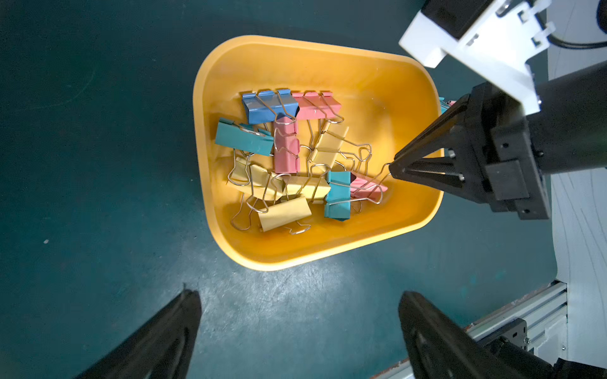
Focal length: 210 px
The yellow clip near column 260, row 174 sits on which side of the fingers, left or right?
left
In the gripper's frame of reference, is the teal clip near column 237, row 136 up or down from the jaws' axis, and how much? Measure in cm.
up 3.9 centimetres
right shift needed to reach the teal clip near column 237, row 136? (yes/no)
no
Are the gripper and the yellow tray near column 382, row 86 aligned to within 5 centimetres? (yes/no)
no
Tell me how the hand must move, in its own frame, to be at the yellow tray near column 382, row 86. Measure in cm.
right 9.5 centimetres / up 7.2 centimetres / forward 20.4 centimetres
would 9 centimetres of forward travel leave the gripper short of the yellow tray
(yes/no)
yes
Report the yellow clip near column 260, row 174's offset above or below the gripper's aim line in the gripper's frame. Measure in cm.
up 0.4 centimetres
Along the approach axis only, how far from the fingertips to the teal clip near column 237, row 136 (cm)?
around 12.1 centimetres
